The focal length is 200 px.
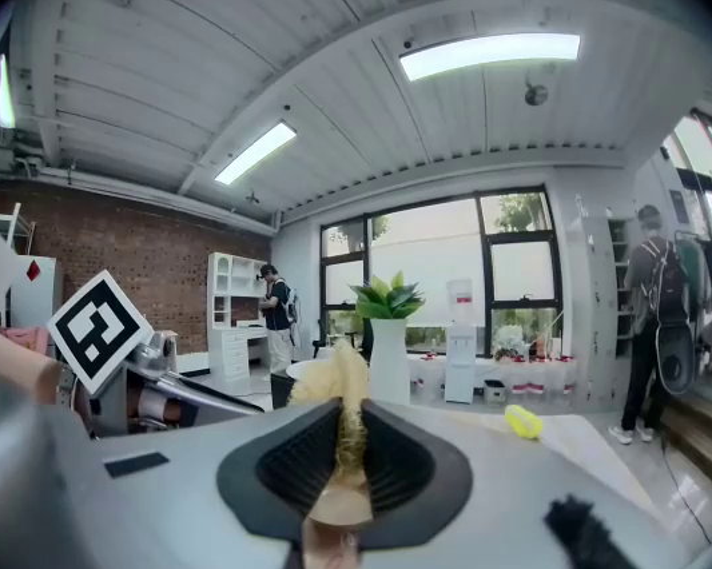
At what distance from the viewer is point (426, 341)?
103.12 inches

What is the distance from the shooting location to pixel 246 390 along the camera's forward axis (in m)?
2.309

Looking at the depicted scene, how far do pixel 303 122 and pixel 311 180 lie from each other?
1084mm

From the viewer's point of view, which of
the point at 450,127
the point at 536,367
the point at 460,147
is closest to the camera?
the point at 536,367

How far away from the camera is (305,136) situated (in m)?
1.973

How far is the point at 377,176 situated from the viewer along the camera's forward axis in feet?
9.127

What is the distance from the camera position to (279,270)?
12.297 feet

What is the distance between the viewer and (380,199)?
2.864 m

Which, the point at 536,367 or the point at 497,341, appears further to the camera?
the point at 497,341

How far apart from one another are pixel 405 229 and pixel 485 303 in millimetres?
1548

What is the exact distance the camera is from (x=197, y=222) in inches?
105.47

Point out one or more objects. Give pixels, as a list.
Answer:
- scrubber (339, 381)

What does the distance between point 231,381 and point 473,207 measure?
4.216 m

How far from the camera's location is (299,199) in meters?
3.323

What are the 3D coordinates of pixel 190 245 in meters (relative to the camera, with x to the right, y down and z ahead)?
(-2.552, -0.652, 2.585)

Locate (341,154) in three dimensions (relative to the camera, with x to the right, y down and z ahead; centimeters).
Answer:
(-17.8, -163.1, 230.0)

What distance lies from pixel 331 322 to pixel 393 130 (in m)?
2.994
